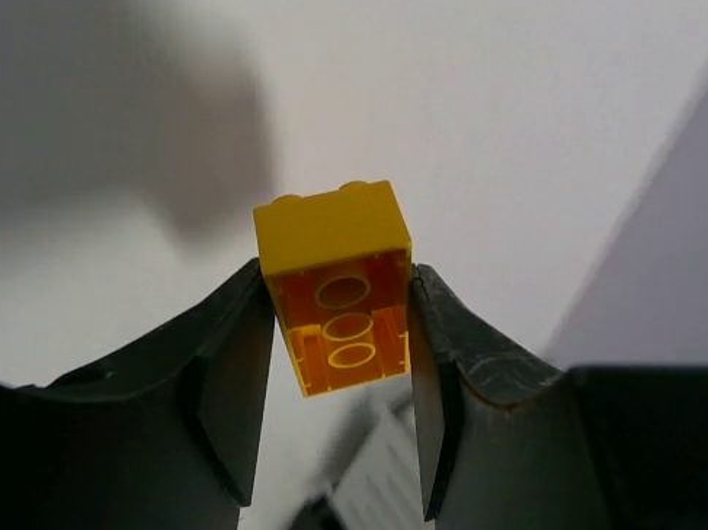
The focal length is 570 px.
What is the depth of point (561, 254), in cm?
57.6
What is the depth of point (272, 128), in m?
0.178
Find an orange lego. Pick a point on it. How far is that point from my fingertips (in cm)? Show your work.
Where the fingertips would meet: at (342, 274), depth ≈ 14.9 cm
Orange lego: at (336, 249), depth ≈ 12.2 cm
Ahead = object depth − fingertip depth = 12.2 − 14.9 = -2.7 cm
Right of the fingertips ≈ 0.0 cm
Down from the fingertips ≈ -0.8 cm
Distance = √(ahead² + right² + down²) = √((-2.7)² + 0.0² + (-0.8)²) = 2.8 cm
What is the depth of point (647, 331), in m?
0.644
